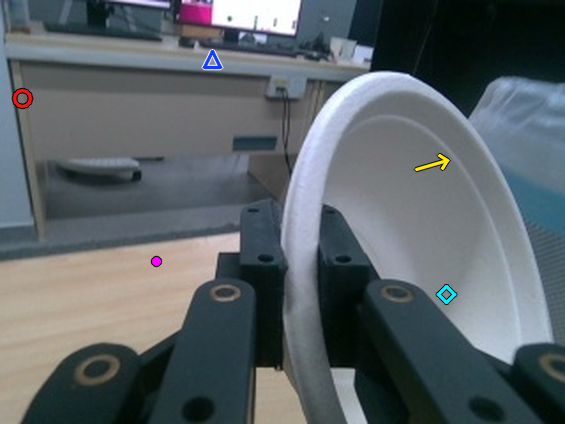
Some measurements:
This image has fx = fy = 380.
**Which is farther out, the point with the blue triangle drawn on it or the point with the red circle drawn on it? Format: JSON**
{"value": "point with the blue triangle drawn on it"}

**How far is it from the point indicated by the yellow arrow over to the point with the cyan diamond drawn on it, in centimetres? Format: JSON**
{"value_cm": 6.5}

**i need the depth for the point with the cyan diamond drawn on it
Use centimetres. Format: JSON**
{"value_cm": 19.3}

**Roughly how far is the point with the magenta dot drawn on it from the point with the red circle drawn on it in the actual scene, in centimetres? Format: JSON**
{"value_cm": 105.3}

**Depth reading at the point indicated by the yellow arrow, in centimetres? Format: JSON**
{"value_cm": 18.9}

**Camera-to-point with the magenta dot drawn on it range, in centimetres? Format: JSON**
{"value_cm": 47.9}

